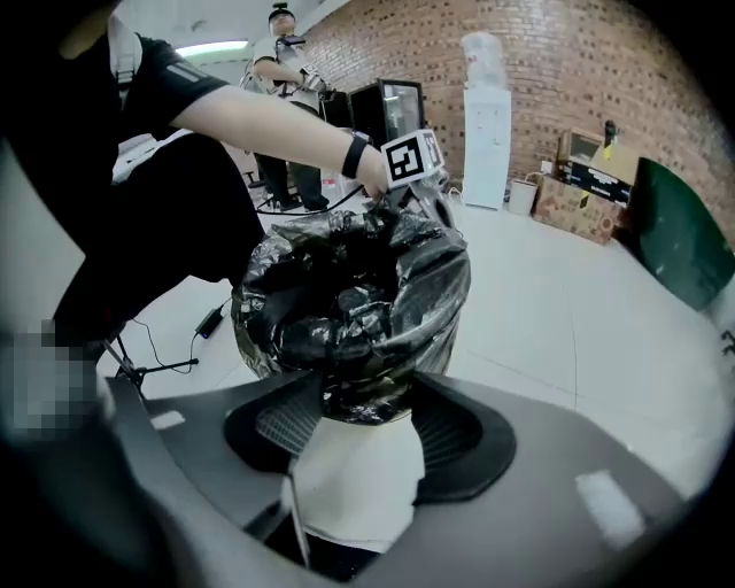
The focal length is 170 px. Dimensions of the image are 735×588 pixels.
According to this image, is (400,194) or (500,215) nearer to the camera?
(400,194)

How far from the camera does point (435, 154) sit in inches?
8.28

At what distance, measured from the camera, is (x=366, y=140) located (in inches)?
9.77

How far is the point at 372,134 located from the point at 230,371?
6.272 feet

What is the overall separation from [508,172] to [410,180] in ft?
5.449

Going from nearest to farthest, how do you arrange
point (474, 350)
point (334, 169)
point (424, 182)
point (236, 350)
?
1. point (424, 182)
2. point (334, 169)
3. point (474, 350)
4. point (236, 350)

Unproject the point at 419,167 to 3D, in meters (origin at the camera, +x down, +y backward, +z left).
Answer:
(-0.158, -0.195, -0.068)

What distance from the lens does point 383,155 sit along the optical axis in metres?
0.216

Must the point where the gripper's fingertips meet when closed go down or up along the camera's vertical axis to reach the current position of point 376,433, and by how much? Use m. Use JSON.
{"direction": "down", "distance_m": 0.235}

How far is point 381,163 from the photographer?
0.249 m

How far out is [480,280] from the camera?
0.545m

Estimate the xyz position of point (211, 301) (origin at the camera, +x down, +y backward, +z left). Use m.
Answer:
(0.068, -0.668, 0.752)

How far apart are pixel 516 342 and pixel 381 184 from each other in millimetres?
485

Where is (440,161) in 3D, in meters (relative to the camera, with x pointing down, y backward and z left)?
(-0.198, -0.224, -0.114)

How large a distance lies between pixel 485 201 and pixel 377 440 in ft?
4.877

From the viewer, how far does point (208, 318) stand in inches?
20.43

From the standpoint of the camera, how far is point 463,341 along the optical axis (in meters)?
0.393

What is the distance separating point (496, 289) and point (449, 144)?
156.2cm

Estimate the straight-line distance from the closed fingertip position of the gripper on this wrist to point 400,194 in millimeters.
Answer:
237

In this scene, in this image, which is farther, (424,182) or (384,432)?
(384,432)

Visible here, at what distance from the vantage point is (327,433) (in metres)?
0.289

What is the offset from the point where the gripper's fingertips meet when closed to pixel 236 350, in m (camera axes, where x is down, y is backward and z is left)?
(0.150, -0.351, 0.414)

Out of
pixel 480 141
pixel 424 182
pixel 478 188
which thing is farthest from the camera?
pixel 478 188

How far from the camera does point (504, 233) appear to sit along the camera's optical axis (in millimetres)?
778

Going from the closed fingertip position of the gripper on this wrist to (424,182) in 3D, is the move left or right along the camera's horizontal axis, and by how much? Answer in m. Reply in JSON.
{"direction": "right", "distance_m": 0.091}

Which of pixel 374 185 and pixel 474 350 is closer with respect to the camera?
pixel 374 185

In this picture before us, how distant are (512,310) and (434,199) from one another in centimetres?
42.4
